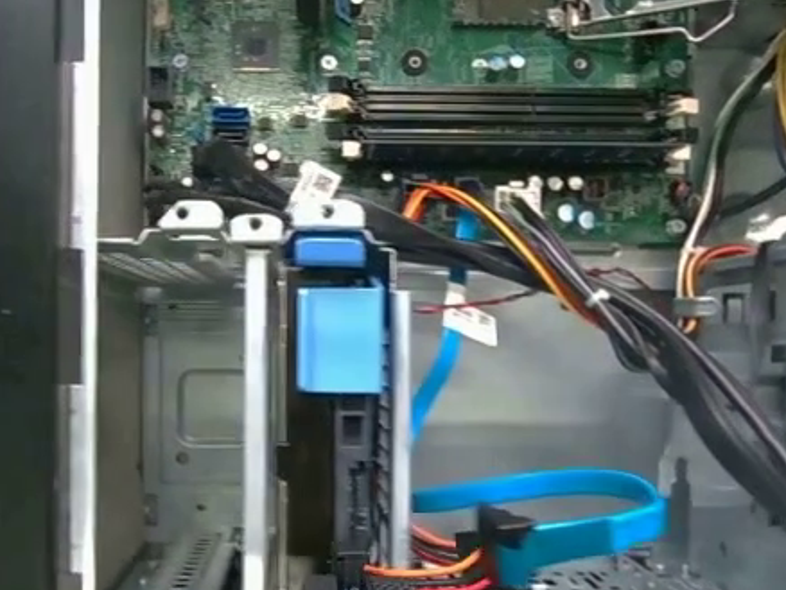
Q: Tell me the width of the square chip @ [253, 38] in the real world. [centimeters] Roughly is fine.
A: About 2 centimeters.
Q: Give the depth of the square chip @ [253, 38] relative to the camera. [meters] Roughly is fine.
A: 0.32 meters.
